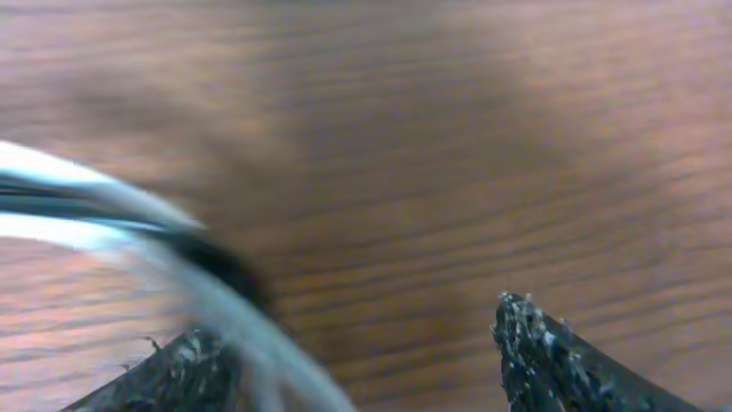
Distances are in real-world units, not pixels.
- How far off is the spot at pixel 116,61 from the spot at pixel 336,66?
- Just about 0.066 metres.
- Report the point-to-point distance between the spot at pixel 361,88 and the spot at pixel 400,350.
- Roughly 0.082 metres.
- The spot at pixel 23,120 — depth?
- 0.104 metres from the camera.
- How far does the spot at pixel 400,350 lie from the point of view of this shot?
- 0.109 metres.
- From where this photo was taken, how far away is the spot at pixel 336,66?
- Somewhere near 0.119 metres.
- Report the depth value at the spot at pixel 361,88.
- Roughly 0.119 metres.
